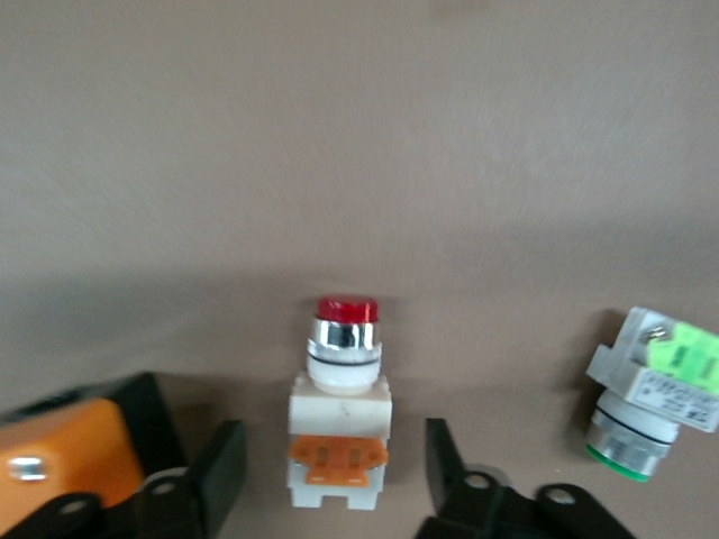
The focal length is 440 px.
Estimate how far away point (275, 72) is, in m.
0.168
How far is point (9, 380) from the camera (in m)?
0.178
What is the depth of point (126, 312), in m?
0.177
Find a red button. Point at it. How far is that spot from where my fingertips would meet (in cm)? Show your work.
Where the fingertips would meet: at (335, 439), depth ≈ 16.4 cm
Red button: at (343, 309), depth ≈ 16.1 cm
Ahead = object depth − fingertip depth = 16.1 − 16.4 = -0.3 cm
Right of the fingertips ≈ 0.3 cm
Down from the fingertips ≈ -4.9 cm
Total distance = √(ahead² + right² + down²) = √((-0.3)² + 0.3² + (-4.9)²) = 4.9 cm
